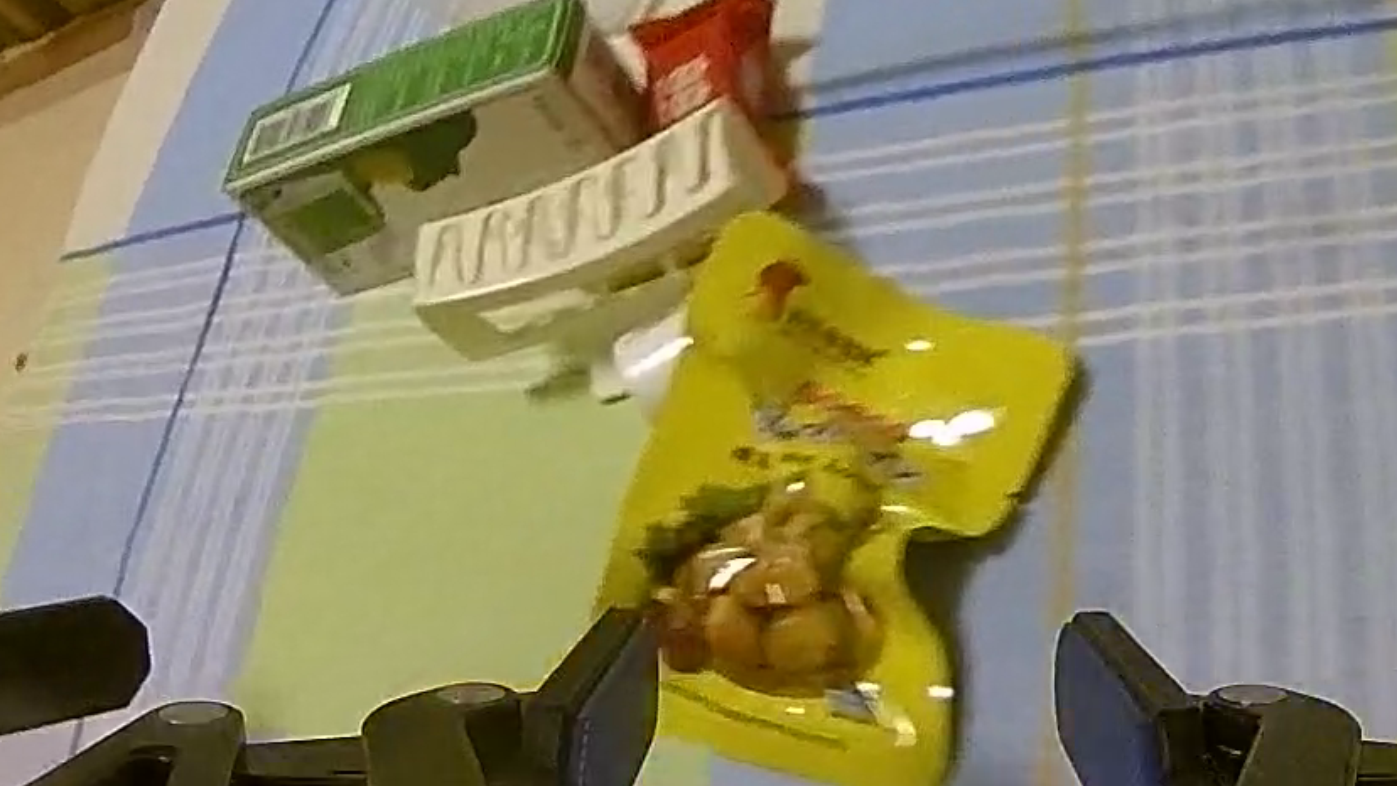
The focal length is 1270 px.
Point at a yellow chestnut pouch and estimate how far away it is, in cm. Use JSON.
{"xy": [836, 415], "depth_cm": 26.1}
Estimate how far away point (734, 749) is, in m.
0.24
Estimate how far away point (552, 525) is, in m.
0.29
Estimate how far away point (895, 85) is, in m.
0.32
